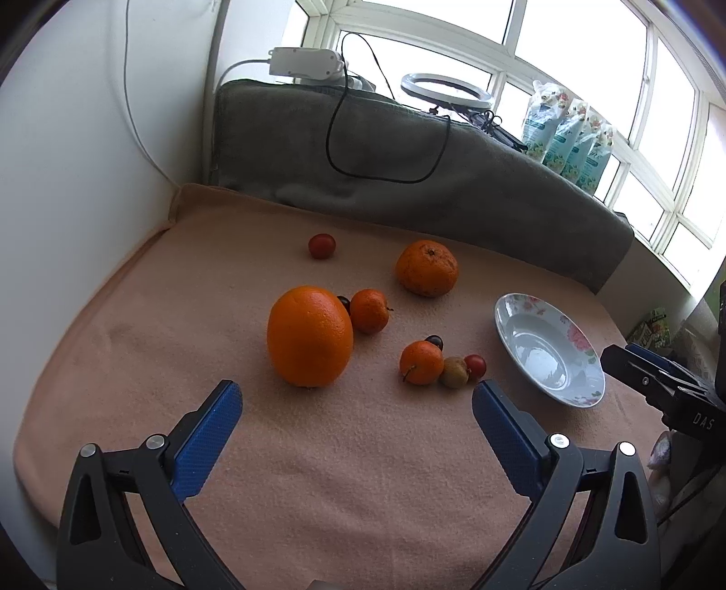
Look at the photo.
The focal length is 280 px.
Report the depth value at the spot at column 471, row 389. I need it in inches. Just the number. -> 9.2
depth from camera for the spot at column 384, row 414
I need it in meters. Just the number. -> 0.199
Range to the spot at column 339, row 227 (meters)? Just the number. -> 0.397
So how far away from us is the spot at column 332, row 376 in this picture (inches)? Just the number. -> 7.7
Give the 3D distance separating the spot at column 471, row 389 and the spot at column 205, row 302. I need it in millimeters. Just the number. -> 264
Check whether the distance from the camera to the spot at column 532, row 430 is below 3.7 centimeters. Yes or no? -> No.
